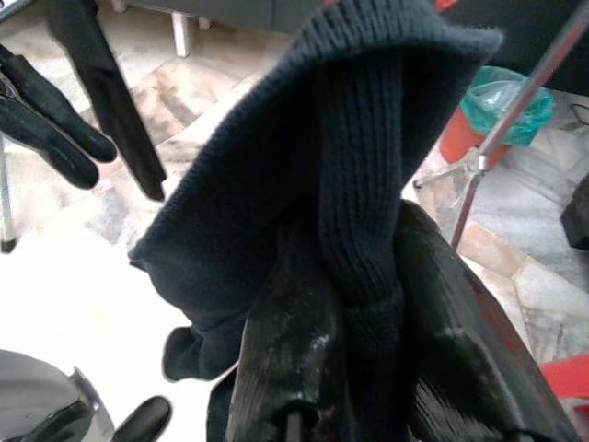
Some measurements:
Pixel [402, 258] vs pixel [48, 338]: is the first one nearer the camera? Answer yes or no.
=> Yes.
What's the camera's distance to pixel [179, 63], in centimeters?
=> 126.2 centimetres.
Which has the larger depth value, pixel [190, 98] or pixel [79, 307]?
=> Pixel [190, 98].
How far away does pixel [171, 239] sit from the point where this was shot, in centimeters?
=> 8.9 centimetres.
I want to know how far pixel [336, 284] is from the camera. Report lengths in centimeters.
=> 6.1 centimetres.
